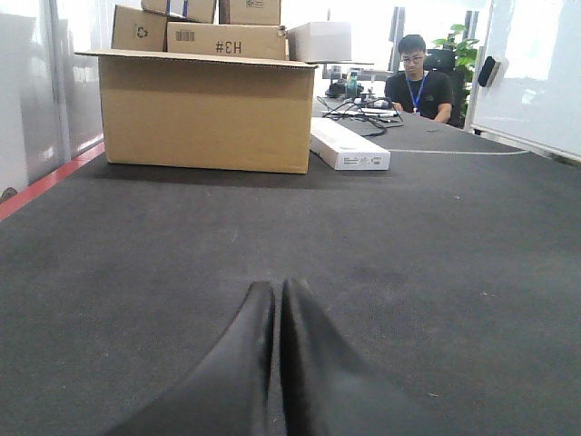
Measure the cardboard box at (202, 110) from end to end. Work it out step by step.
Actual size ≈ 44.7 cm
Endpoints: (101, 105), (310, 117)
Apparent size = √((310 − 101)² + (117 − 105)²) = 209 px
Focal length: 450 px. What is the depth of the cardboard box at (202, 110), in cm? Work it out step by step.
Depth = focal length × actual size ÷ apparent size = 450 × 44.7 ÷ 209 = 96.2 cm
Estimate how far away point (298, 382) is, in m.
0.082
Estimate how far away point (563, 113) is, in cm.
133.9
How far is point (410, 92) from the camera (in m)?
3.206
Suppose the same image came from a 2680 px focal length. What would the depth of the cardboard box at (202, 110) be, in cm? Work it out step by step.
Depth = focal length × actual size ÷ apparent size = 2680 × 44.7 ÷ 209 = 573.2 cm
